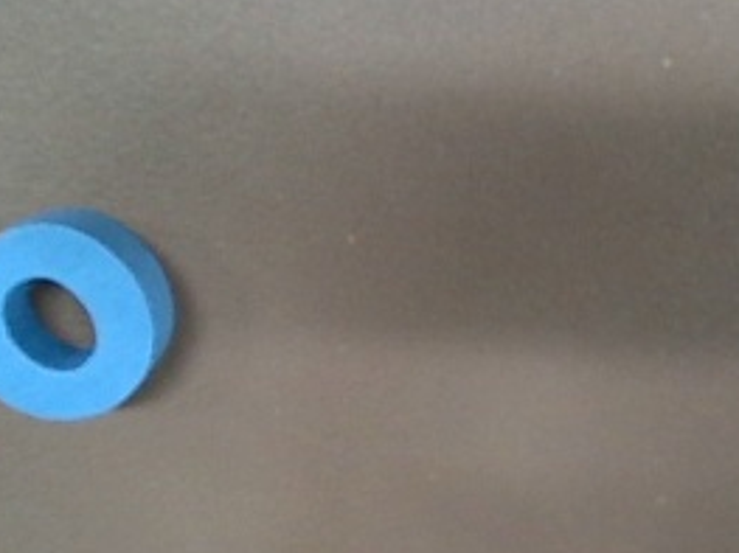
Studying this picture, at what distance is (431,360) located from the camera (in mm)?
138

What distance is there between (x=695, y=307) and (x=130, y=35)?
7.4cm

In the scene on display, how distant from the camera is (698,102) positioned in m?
0.124

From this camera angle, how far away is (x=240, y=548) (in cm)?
14.9

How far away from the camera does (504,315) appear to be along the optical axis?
0.442ft

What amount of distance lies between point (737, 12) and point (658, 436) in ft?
0.173

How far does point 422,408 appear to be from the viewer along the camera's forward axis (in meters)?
0.140

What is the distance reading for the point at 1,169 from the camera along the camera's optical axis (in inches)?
5.43

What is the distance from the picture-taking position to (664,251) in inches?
5.11

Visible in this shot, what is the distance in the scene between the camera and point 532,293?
0.438ft

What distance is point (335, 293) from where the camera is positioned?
137 millimetres

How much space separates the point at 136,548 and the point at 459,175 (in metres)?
0.068

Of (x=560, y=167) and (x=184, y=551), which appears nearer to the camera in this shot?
(x=560, y=167)

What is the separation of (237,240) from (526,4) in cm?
4.4

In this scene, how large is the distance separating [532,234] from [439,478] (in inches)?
1.38

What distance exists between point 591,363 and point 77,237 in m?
0.063

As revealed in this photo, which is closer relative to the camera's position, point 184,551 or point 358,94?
point 358,94

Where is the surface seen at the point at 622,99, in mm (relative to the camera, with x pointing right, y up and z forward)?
(29, 20, 125)

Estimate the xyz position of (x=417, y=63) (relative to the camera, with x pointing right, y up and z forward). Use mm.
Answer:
(6, 24, 128)

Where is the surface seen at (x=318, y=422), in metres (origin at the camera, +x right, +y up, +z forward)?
(-0.006, -0.019, 0.142)
